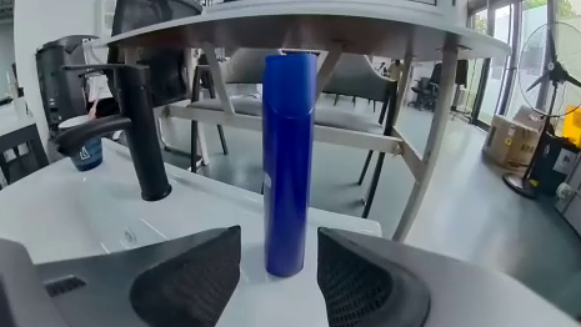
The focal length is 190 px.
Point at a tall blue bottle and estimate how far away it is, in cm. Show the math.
Location: (290, 160)
Edge pixels: (264, 165), (311, 165)
Apparent size = 311 - 264 = 47 px
Physical size ≈ 2.8 cm
Distance = focal length · physical size / apparent size = 190 · 2.8 / 47 = 11.3 cm
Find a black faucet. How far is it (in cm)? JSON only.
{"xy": [141, 135], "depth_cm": 19.2}
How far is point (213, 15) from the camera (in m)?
0.31
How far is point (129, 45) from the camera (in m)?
0.50
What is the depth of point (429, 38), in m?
0.27
